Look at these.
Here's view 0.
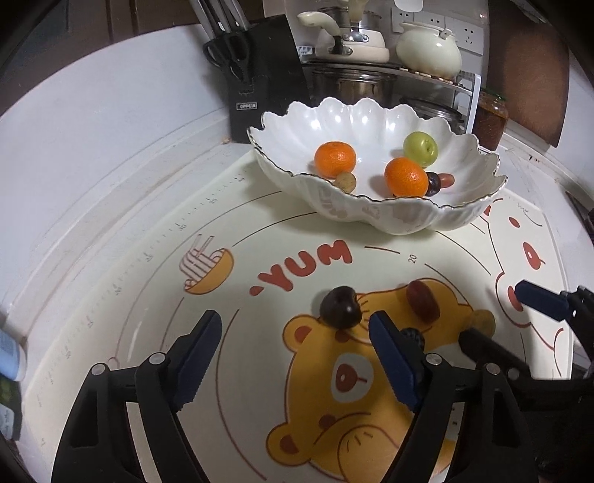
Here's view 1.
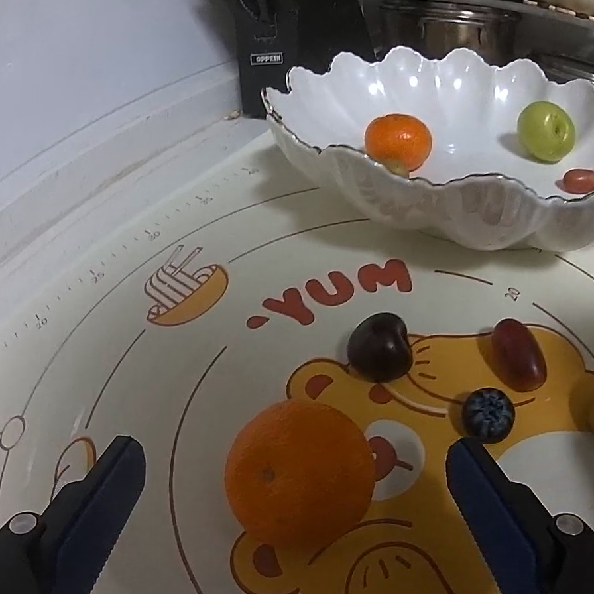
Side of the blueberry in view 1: right.
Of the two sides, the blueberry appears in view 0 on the right.
